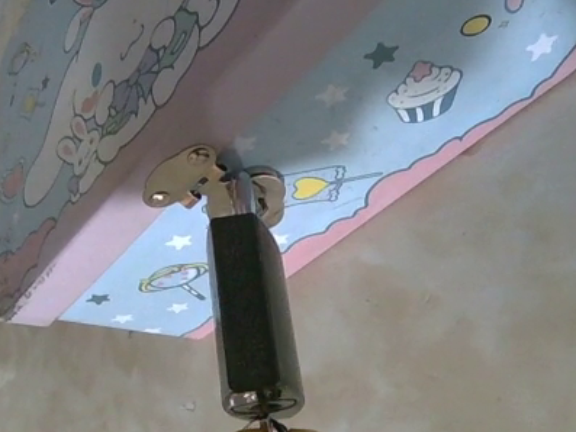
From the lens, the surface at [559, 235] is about 13.2 cm away.
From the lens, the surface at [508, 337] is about 13.4 cm away.
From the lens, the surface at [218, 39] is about 11.5 cm away.
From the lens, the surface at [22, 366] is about 32.9 cm away.
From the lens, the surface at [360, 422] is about 15.6 cm away.
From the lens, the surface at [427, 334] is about 14.9 cm away.
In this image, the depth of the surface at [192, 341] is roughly 21.8 cm.
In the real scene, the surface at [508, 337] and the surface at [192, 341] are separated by 12.5 cm, point to point.
